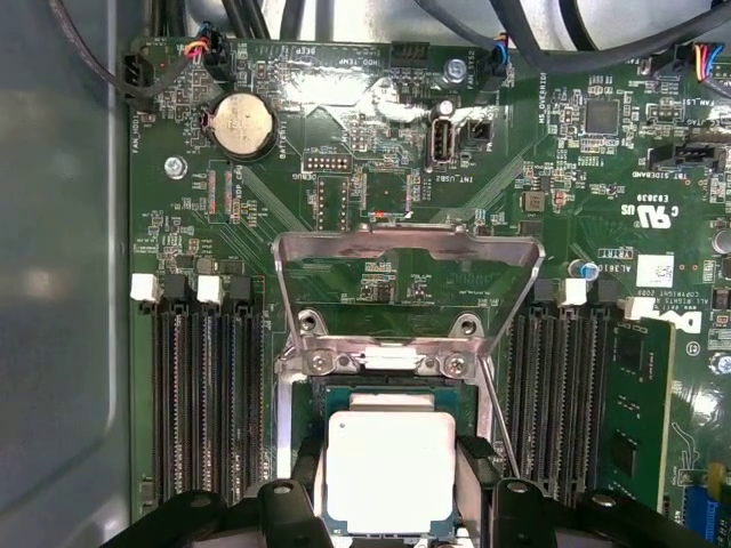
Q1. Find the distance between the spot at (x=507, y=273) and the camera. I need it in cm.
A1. about 16.0 cm

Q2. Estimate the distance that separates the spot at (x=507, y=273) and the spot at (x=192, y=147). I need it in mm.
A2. about 119 mm

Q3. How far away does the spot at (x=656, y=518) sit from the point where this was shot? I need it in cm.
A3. about 9.7 cm

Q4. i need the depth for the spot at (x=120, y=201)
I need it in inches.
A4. about 6.1 in

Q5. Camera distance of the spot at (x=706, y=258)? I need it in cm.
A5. about 16.1 cm

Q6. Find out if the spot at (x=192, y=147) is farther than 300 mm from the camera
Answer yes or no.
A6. no

